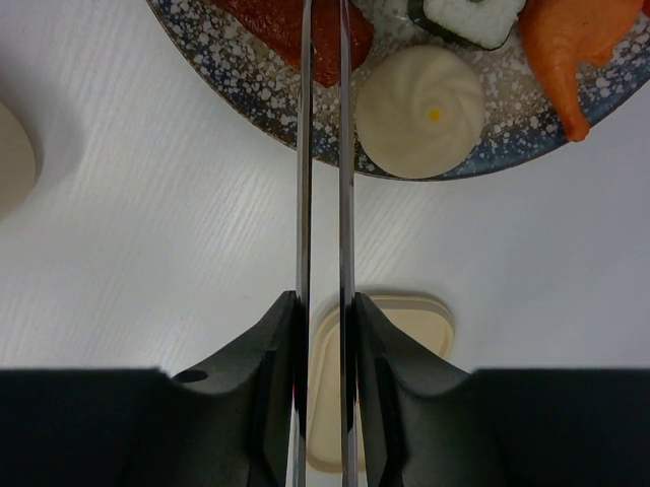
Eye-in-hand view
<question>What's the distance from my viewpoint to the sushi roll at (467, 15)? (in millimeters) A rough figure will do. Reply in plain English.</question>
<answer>The scene depth at the sushi roll at (467, 15) is 162mm.</answer>
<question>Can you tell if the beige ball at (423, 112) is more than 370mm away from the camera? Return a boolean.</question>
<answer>False</answer>
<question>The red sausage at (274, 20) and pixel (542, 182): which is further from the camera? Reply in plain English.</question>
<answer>Of the pair the red sausage at (274, 20) and pixel (542, 182), the one farther out is pixel (542, 182).</answer>
